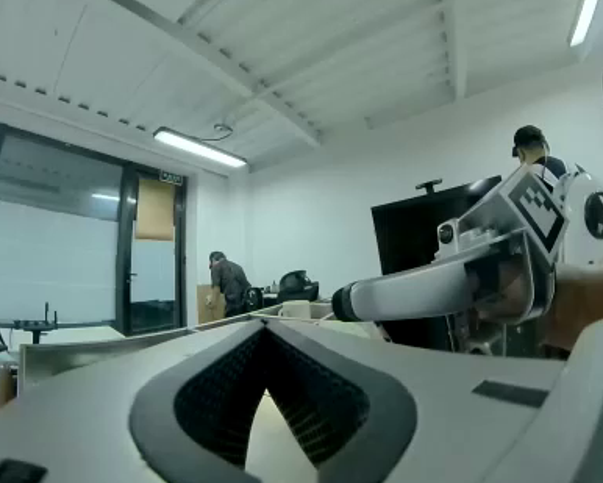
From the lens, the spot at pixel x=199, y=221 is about 3.21 m away.
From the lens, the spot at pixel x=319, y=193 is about 3.19 m away.
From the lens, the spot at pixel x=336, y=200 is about 3.07 m away.
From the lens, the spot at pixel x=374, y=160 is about 2.82 m away.
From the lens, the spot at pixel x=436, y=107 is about 2.42 m away.
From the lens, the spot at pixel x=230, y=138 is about 2.98 m away.
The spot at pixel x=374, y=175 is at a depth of 2.83 m.
